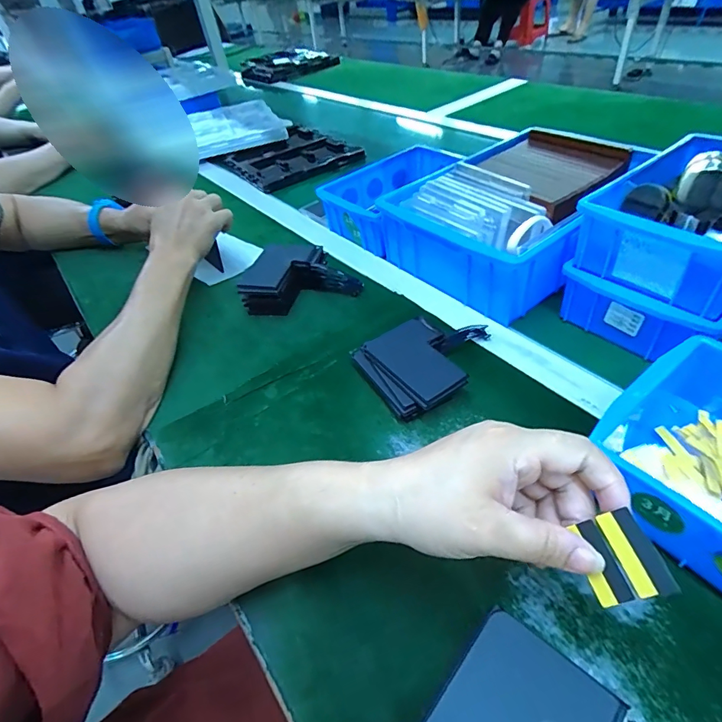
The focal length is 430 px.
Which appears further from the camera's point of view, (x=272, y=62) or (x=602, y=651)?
(x=272, y=62)

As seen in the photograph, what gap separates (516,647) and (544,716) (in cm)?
2.6

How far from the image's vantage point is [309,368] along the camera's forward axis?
16.78 inches

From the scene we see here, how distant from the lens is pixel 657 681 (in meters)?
0.23

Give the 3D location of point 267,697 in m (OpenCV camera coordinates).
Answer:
(-0.090, 0.324, 0.415)

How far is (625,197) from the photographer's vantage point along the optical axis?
39.4cm

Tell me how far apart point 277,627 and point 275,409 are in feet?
0.58

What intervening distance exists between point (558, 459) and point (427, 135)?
3.167 ft

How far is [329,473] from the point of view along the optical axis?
240 mm

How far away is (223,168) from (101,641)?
839 mm

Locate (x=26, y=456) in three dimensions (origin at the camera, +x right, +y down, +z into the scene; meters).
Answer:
(-0.257, 0.073, 0.331)

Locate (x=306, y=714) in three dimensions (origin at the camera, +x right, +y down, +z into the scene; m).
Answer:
(-0.030, 0.195, 0.237)

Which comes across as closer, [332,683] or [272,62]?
[332,683]

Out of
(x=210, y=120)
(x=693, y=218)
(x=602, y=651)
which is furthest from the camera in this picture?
(x=210, y=120)

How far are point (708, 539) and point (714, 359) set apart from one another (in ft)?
0.43

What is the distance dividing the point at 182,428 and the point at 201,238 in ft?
0.76

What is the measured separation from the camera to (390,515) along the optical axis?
0.21 m

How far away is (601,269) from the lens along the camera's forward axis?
0.38 meters

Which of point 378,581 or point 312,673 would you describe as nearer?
point 312,673

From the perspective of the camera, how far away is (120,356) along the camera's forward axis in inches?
15.23

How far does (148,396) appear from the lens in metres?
0.40

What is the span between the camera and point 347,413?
38.8 cm

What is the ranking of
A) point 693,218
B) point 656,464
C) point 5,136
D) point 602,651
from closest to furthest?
1. point 602,651
2. point 656,464
3. point 693,218
4. point 5,136
